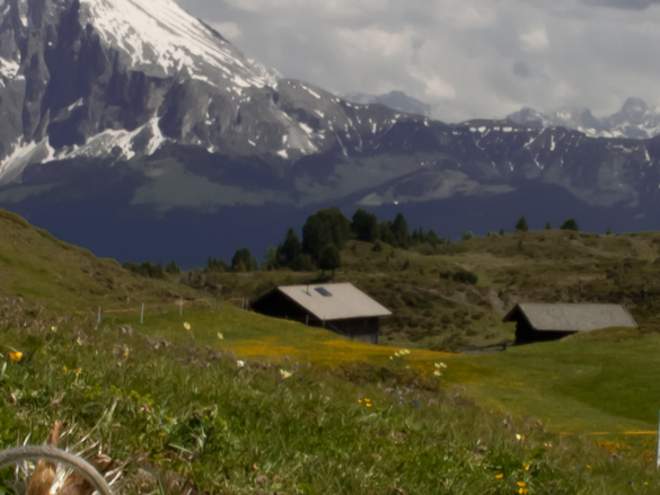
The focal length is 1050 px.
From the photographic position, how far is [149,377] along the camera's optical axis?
10622mm

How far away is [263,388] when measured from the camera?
39.6 ft

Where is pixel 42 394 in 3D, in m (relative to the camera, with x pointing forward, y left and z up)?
(7.31, 1.96, -1.03)

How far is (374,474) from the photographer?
8878 millimetres

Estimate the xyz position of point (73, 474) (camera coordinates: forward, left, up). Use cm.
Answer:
(205, 49, -44)

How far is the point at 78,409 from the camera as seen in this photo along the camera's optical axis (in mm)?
7114

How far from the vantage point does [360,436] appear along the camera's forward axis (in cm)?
1043

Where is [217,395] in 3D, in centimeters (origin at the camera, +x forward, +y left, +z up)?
(1071, 113, -153)

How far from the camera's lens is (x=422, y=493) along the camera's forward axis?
879 centimetres

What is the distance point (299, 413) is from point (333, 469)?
2.48 meters

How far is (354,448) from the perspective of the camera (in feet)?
32.6

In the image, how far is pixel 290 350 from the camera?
5839cm

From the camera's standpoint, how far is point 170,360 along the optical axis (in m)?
13.8
